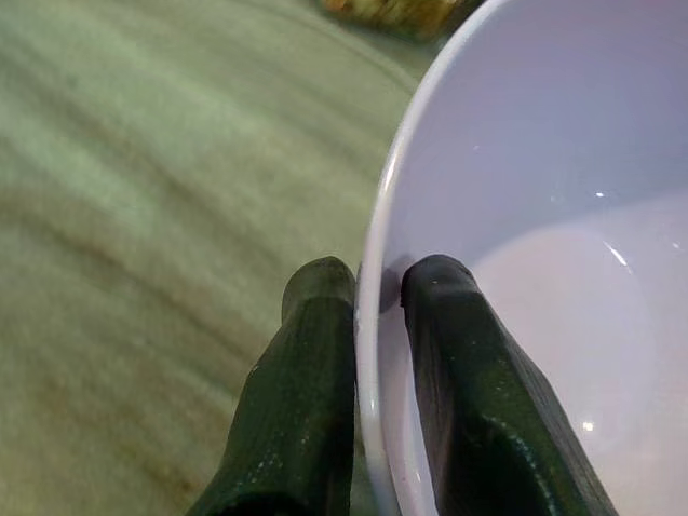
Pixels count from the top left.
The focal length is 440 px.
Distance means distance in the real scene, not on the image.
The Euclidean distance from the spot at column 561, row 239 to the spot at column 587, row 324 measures 1.0 inches.
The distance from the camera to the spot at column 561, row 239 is 5.2 inches.
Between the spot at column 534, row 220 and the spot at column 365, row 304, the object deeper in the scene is the spot at column 534, row 220.
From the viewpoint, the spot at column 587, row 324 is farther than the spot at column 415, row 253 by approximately 1.2 inches.
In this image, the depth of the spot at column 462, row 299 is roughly 2.9 inches.
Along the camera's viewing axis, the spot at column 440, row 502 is 2.5 inches out.
